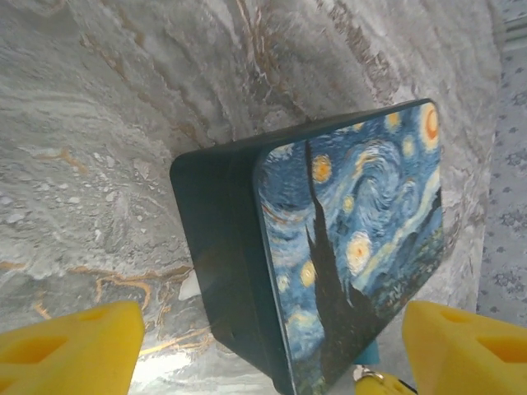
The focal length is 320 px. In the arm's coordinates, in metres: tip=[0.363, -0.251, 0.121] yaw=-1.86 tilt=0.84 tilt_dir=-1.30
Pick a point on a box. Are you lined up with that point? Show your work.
Box: at (346, 230)
Spot straight below the gripper: (137, 259)
Offset right in the image: about 0.074 m
Offset up in the image: about 0.016 m
Image right, in the arm's axes = (cos(yaw), sin(yaw)) = (cos(-1.86), sin(-1.86)) = (-0.285, -0.958)
Image up, in the arm's axes = (-sin(yaw), cos(yaw)) = (0.958, -0.285)
Move = offset right * image right + offset up * image up = 0.074 * (-0.285, -0.958) + 0.016 * (0.958, -0.285) = (-0.006, -0.075) m
Target = tip + move = (0.363, -0.251) + (-0.006, -0.075) = (0.357, -0.326) m
Length of the move = sqrt((-0.006)^2 + (-0.075)^2) = 0.075 m
Lined up (within 0.02 m)? 0.075 >= 0.02, so no
